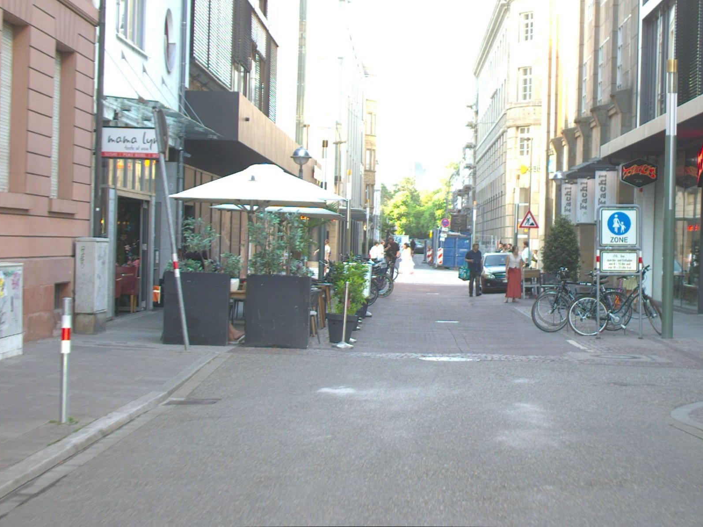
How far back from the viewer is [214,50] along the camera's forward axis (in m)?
33.5

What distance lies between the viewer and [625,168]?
44.8 m

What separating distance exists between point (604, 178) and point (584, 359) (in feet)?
92.1

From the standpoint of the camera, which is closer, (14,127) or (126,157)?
(14,127)

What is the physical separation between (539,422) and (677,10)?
26.0 m

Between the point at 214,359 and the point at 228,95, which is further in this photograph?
the point at 228,95

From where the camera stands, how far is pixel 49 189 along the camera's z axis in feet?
65.3

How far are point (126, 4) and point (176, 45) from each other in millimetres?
4977

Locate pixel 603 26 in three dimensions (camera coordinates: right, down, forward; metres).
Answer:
(9.29, -8.68, 55.37)

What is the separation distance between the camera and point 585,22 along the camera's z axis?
61.9 m

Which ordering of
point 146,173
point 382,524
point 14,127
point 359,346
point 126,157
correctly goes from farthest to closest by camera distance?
point 146,173
point 126,157
point 359,346
point 14,127
point 382,524

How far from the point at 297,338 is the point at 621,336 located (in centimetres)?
763

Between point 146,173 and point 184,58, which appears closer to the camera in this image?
point 146,173

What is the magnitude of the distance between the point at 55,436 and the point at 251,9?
96.7ft

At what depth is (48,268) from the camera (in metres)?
19.8

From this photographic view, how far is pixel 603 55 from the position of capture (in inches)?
2196

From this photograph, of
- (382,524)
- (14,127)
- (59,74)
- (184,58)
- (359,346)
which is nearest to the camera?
(382,524)

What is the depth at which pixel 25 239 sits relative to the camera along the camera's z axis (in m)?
18.7

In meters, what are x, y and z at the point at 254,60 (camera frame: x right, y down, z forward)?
(-2.64, -5.48, 40.91)

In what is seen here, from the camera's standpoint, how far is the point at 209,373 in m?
17.2

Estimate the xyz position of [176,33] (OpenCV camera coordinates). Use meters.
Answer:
(-3.43, -4.48, 29.48)

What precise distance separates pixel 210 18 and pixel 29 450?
23.0m

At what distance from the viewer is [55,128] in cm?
2005
